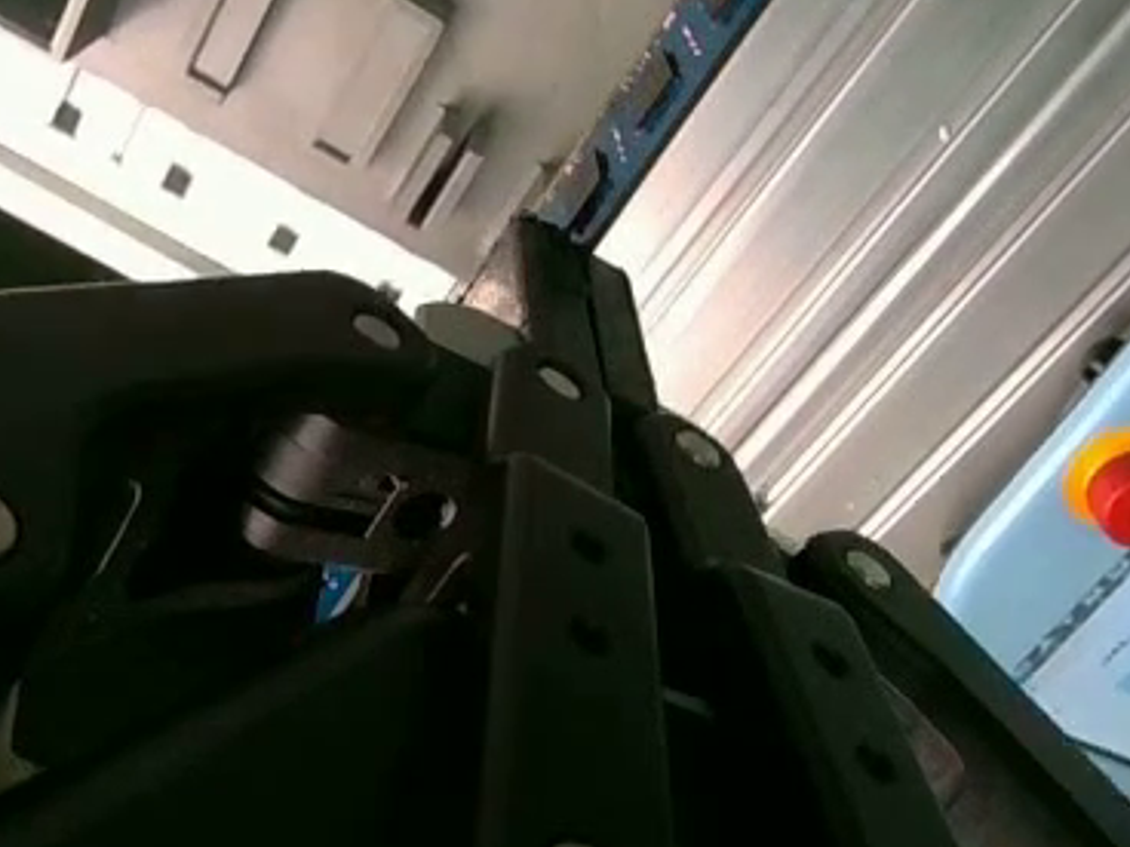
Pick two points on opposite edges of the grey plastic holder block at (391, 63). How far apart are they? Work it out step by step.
True size ≈ 5.4 cm
Endpoints: (337, 161), (422, 8)
Size in the image = sqrt((422 - 337)^2 + (161 - 8)^2) = 175 px
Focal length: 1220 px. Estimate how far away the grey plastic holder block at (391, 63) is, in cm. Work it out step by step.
Distance = focal length * true size / size in the image = 1220 * 5.4 / 175 = 37.6 cm
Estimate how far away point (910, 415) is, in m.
0.425
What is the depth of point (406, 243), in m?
0.400
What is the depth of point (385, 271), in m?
0.411
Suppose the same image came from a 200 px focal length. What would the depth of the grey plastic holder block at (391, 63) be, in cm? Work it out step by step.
Distance = focal length * true size / size in the image = 200 * 5.4 / 175 = 6.2 cm
